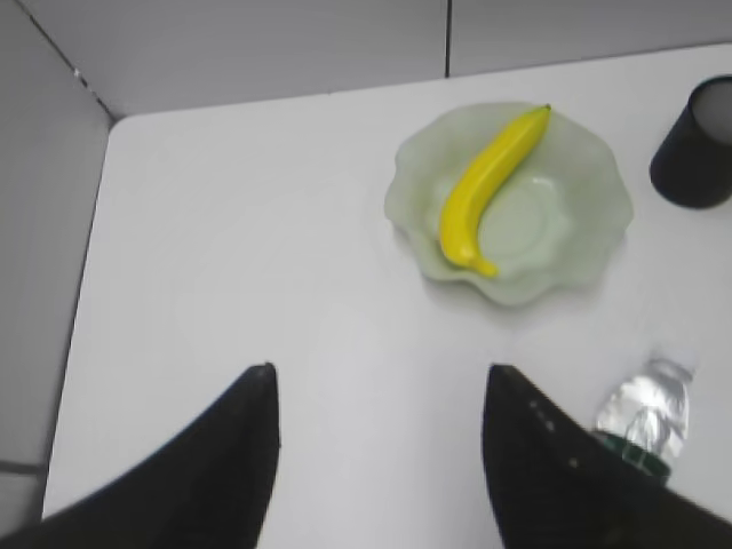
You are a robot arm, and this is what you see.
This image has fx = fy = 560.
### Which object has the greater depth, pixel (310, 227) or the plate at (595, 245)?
pixel (310, 227)

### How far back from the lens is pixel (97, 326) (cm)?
56

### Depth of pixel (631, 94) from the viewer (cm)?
60

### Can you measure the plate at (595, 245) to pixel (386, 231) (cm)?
19

